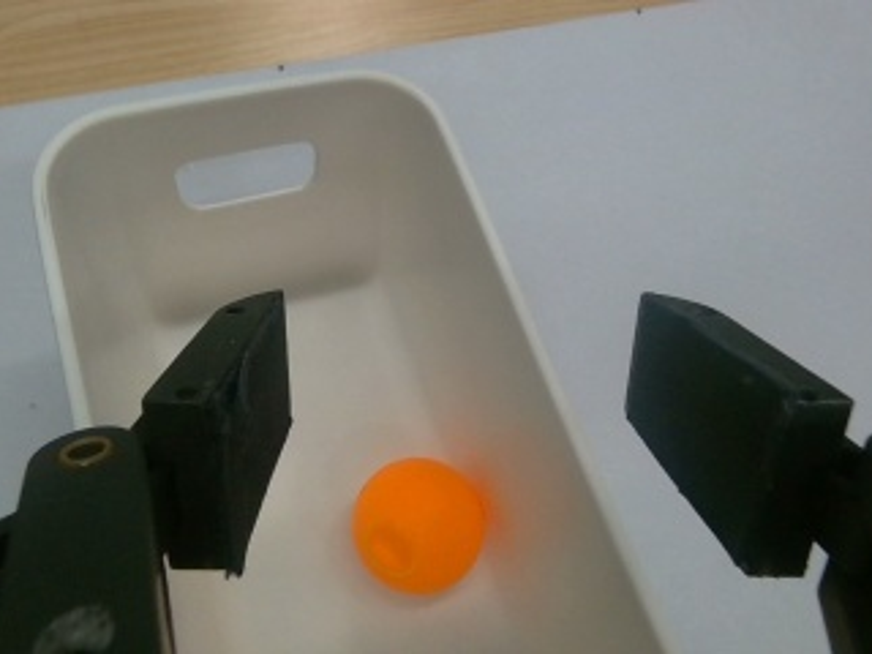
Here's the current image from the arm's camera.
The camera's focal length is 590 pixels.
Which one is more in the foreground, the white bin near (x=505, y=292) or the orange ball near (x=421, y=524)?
the white bin
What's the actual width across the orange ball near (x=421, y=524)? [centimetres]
about 4.5 centimetres
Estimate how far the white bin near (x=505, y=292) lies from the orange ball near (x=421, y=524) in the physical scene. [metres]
about 0.094 metres
